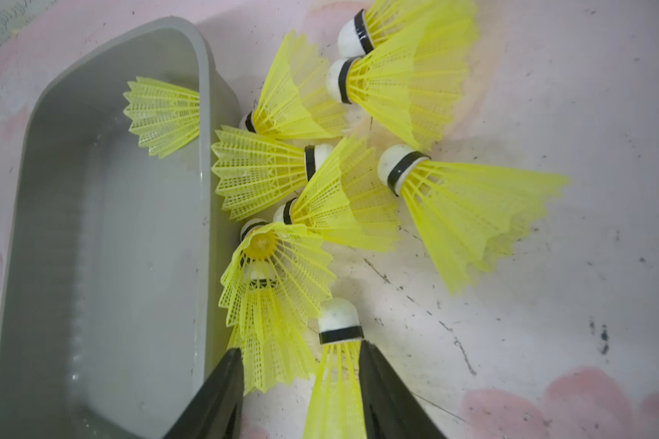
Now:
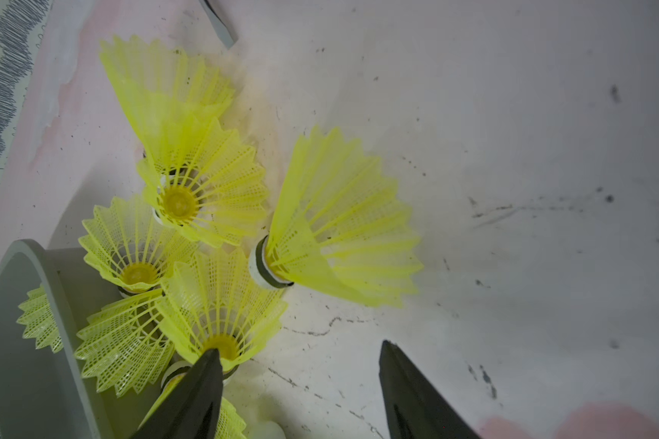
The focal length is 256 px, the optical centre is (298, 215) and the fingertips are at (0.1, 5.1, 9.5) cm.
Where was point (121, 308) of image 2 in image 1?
[259, 138]
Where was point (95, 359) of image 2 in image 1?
[227, 163]
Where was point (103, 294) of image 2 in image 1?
[229, 119]
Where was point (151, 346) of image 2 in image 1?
[271, 187]
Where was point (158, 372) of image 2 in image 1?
[254, 211]
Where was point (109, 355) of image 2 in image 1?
[240, 168]
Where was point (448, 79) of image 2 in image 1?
out of view
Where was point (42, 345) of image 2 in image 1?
[135, 130]
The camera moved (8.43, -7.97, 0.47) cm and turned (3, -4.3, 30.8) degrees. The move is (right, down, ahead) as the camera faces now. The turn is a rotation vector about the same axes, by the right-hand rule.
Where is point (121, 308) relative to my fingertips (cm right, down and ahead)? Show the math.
In image 1: (259, 138)
Lens distortion: small, but non-square pixels can throw off triangulation
Estimated depth ~ 16.9 cm
Right of the camera ~ -11.7 cm
Down from the camera ~ 5.7 cm
Offset = (right, down, depth) - fingertips = (-11.7, 5.7, 16.9) - (0.1, 5.1, 9.5) = (-11.8, 0.6, 7.4) cm
Would the fingertips close on that exact spot? no
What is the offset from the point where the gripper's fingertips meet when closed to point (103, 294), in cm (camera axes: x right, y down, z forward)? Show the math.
In image 1: (229, 119)
Lens distortion: small, but non-square pixels can throw off triangulation
Estimated depth ~ 19.0 cm
Right of the camera ~ -14.5 cm
Down from the camera ~ 5.5 cm
Offset = (right, down, depth) - fingertips = (-14.5, 5.5, 19.0) - (0.1, 5.1, 9.5) = (-14.6, 0.4, 9.5) cm
Would the fingertips close on that exact spot? no
